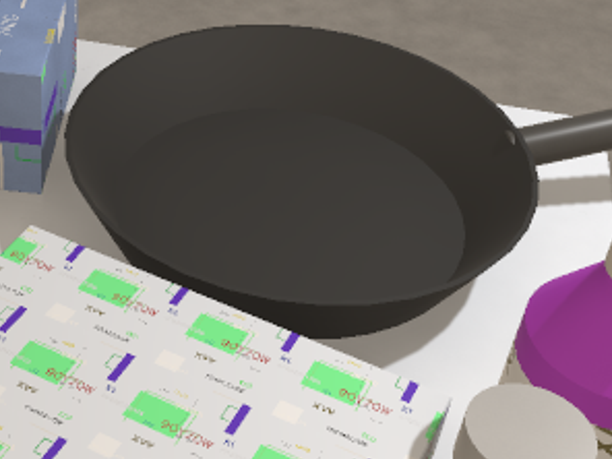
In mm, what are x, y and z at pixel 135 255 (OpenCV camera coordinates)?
(-80, 12, 559)

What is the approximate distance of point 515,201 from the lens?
0.625 m

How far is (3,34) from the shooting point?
0.611 meters

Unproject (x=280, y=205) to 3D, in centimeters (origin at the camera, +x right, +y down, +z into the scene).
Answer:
(-1.4, -1.3, 64.8)

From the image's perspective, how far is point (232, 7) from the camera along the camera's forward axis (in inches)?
93.63

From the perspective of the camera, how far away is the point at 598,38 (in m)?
2.452

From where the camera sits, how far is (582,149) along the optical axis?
26.06 inches

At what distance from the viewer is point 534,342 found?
0.449 meters

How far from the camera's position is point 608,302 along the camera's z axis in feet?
1.428

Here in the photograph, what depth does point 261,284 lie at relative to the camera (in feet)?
1.960

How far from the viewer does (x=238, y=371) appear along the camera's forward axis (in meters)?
0.499
